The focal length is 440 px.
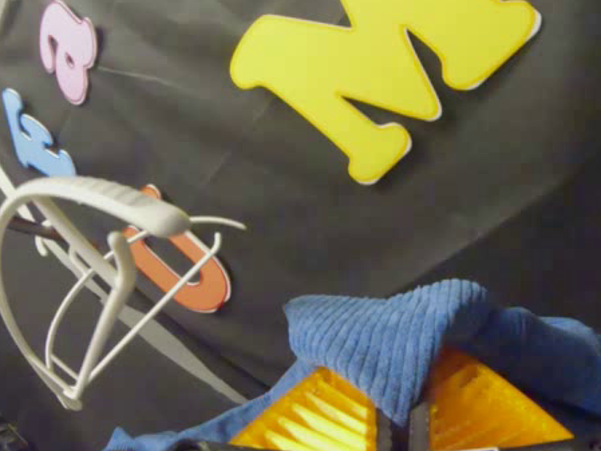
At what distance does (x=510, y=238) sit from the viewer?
20.83 inches

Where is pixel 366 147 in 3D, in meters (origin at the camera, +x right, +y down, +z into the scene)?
(0.085, -0.115, 0.551)

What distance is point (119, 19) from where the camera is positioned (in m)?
0.653

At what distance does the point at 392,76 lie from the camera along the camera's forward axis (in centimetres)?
47.8

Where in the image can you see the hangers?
[84, 273]

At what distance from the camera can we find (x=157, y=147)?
0.748 m

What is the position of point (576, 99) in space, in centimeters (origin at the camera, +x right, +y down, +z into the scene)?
(30.7, -15.5, 39.1)

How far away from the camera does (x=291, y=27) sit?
0.504 metres

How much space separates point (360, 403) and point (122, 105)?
79.3 cm

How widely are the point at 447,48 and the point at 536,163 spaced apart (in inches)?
7.59

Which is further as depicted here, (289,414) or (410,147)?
(410,147)

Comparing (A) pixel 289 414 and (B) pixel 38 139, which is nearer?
(A) pixel 289 414

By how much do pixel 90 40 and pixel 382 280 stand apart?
0.745m

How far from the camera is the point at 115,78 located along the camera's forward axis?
72.1cm

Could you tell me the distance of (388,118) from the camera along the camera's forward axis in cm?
51.3

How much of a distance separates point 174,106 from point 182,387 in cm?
80.9

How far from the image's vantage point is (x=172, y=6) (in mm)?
588
